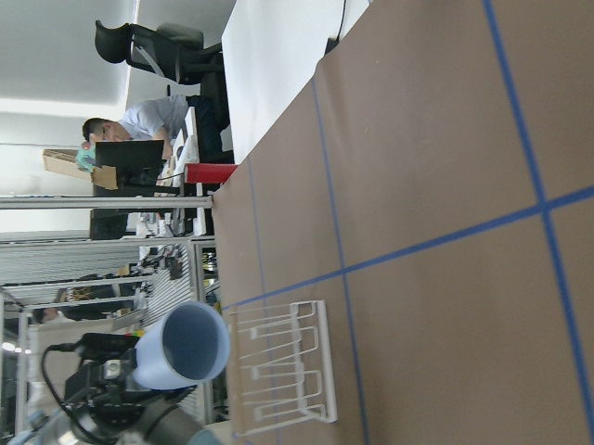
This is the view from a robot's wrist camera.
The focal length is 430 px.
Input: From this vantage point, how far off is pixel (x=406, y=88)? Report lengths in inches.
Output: Approx. 25.7 in.
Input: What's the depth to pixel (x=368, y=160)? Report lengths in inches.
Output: Approx. 29.0 in.
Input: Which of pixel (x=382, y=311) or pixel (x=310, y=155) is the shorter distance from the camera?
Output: Pixel (x=382, y=311).
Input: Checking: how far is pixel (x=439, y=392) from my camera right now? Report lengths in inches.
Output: Approx. 23.1 in.
